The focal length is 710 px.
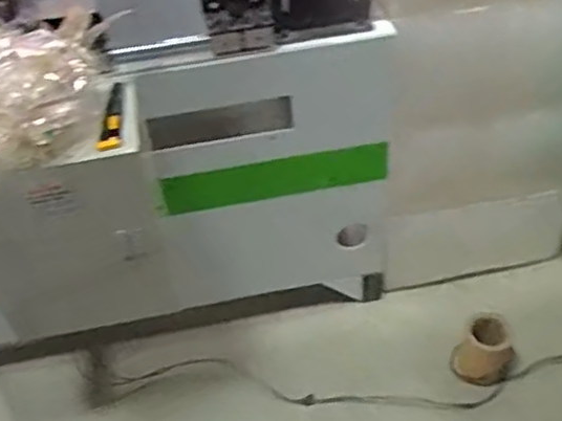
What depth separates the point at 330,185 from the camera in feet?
4.82

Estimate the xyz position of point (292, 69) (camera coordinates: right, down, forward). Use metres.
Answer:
(0.019, -0.249, 1.255)

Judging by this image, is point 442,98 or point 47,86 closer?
point 47,86

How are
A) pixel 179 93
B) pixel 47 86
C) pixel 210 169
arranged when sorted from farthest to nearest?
1. pixel 210 169
2. pixel 179 93
3. pixel 47 86

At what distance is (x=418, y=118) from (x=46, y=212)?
28.08 inches

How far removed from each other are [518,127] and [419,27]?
1.168ft

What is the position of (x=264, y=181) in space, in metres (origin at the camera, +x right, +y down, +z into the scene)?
(-0.033, -0.058, 1.429)

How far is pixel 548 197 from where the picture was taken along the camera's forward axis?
162.5cm

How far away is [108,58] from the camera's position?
3.883 ft

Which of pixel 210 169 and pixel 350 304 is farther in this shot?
pixel 350 304

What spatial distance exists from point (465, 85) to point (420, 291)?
58.5 centimetres

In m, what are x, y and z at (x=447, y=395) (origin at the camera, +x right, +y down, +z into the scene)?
(0.383, 0.426, 1.635)

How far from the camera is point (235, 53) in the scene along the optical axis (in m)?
1.22

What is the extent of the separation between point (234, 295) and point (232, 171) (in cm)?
36.6

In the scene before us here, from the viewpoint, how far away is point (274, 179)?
1.43m

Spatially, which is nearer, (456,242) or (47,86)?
(47,86)

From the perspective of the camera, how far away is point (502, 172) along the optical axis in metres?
1.55

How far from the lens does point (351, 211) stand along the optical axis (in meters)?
1.53

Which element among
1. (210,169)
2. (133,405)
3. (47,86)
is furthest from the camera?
(133,405)

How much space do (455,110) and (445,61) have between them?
0.12 m

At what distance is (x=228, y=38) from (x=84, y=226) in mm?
396

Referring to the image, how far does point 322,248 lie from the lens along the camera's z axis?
1.60m

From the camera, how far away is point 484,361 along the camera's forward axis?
4.902ft
